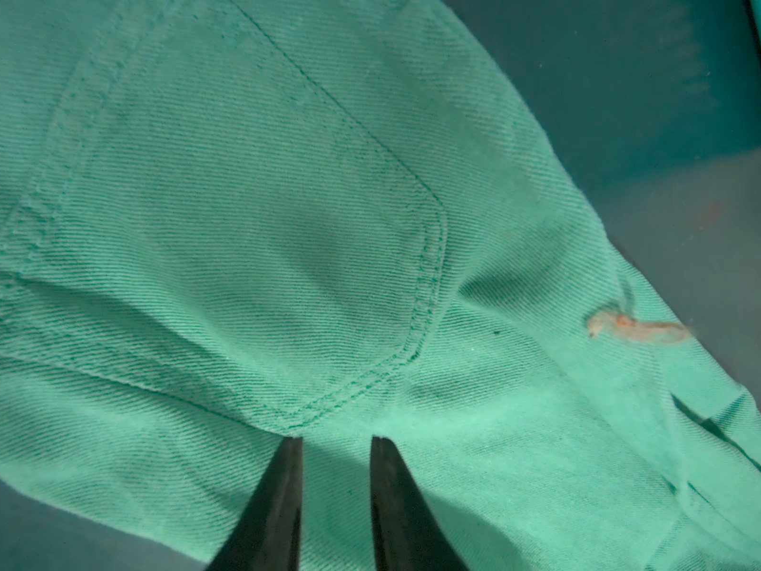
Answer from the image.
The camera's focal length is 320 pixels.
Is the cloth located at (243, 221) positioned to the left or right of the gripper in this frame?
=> The answer is left.
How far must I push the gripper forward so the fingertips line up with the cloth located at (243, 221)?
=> Approx. 4.7 cm.
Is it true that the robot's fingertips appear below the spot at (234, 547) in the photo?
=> No.
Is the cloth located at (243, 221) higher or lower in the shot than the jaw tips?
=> In the shot, the cloth located at (243, 221) appears higher than the jaw tips.
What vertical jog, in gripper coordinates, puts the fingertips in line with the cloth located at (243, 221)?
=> Move the gripper 5.5 cm up.
